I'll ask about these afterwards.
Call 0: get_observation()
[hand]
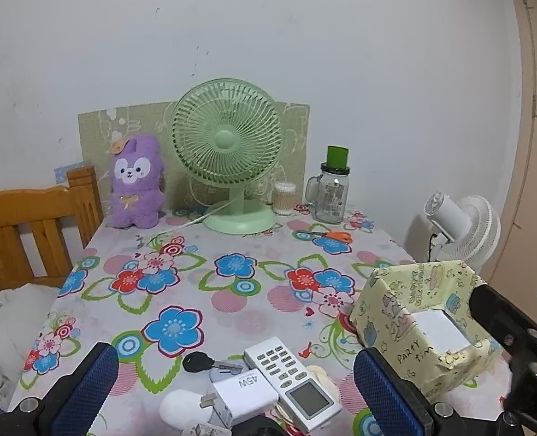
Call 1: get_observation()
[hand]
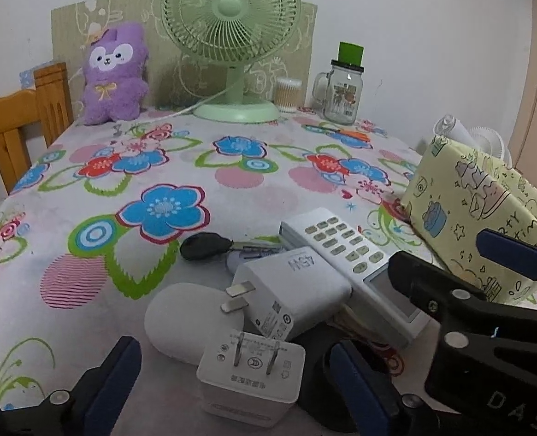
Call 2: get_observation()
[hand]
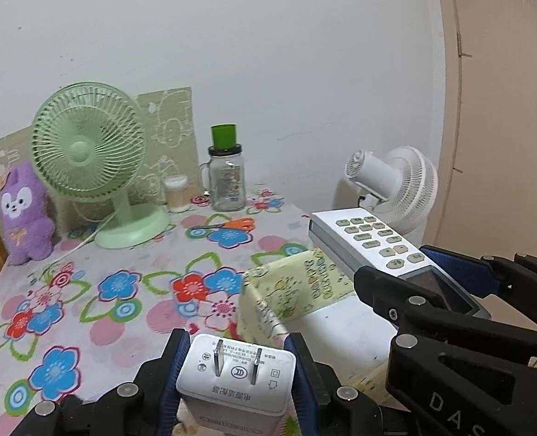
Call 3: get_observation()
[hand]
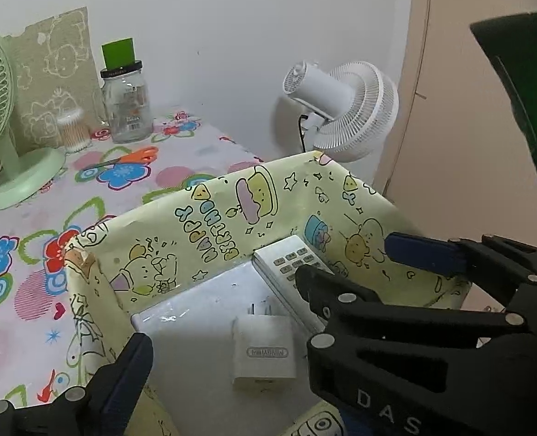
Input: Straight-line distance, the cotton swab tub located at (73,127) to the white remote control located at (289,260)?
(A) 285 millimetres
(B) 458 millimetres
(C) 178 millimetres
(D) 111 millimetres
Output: B
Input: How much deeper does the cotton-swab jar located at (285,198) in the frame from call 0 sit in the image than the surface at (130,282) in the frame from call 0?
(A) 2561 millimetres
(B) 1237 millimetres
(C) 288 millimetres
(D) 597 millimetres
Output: C
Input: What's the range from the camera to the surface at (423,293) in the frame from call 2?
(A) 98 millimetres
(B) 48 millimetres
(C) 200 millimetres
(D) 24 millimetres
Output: A
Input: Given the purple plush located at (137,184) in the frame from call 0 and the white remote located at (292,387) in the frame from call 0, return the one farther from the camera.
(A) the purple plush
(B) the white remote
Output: A
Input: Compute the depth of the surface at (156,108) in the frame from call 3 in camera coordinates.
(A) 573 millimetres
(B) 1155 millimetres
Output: A
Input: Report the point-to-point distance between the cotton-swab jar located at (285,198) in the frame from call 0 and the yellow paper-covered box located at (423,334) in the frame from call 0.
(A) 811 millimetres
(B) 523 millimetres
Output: B
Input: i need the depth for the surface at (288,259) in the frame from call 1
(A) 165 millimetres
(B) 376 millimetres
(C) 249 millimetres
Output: A
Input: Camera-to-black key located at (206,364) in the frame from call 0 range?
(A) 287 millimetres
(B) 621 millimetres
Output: A
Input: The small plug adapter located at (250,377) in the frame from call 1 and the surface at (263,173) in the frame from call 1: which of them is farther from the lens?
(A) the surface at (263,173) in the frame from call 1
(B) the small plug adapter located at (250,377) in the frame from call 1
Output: A
